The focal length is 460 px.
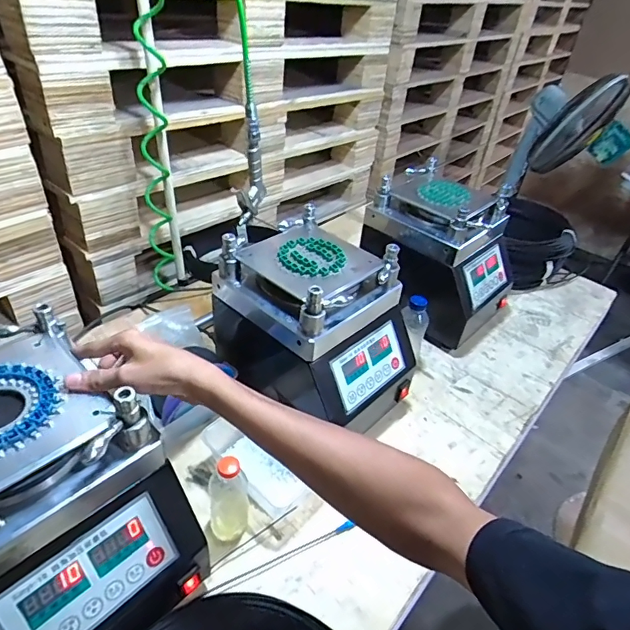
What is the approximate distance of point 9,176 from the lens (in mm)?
811

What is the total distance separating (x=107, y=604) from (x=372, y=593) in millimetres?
324

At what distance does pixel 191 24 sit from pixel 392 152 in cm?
81.6

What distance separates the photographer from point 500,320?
1121mm

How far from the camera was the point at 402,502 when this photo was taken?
1.270ft

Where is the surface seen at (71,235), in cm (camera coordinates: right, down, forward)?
(-52.8, -17.1, 98.9)

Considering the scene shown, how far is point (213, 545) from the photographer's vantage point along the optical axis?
0.618 meters

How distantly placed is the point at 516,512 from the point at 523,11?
216.1cm

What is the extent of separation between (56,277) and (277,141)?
0.661 metres

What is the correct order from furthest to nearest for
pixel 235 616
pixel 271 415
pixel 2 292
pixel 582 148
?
1. pixel 582 148
2. pixel 2 292
3. pixel 235 616
4. pixel 271 415

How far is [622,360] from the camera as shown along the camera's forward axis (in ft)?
7.956

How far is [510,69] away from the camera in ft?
7.505

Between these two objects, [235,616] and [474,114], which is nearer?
[235,616]

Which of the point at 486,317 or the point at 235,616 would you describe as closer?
the point at 235,616

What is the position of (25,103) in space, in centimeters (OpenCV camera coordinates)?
(-54.5, -39.9, 86.0)

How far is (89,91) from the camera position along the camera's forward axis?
0.833 meters

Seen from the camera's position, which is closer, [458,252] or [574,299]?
[458,252]

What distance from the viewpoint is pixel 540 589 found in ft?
0.895

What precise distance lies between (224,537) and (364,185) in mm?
1318

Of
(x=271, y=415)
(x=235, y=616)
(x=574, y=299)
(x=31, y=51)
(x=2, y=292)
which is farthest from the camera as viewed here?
(x=574, y=299)

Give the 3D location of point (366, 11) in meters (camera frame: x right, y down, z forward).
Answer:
(0.152, -0.892, 1.345)

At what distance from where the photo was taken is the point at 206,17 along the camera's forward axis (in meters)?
1.134

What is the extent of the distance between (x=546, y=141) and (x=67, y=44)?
75.29 inches
